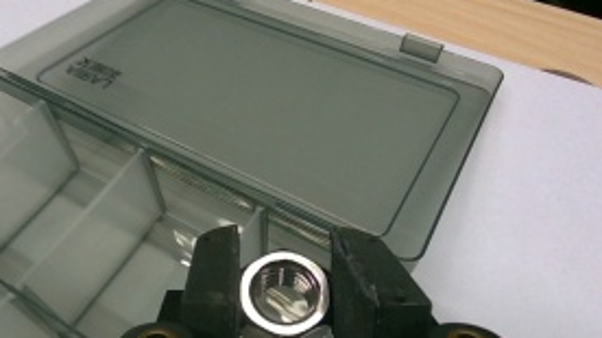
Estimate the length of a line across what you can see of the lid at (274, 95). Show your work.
True size ~ 20.6 cm
Endpoints: (67, 15), (458, 166)
Apparent size = sqrt((458 - 67)**2 + (166 - 15)**2) = 419 px
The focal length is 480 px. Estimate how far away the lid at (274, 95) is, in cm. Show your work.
Distance from the camera = focal length * true size / apparent size = 480 * 20.6 / 419 = 23.6 cm
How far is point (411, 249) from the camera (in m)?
0.182
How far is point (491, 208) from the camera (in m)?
0.199
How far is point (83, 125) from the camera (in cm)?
18.2
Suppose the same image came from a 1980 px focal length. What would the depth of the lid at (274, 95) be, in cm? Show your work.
Distance from the camera = focal length * true size / apparent size = 1980 * 20.6 / 419 = 97.3 cm
